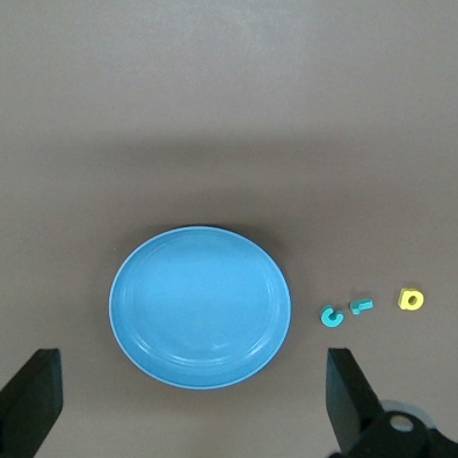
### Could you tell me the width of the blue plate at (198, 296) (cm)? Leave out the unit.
19.7

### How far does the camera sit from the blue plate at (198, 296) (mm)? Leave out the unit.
507

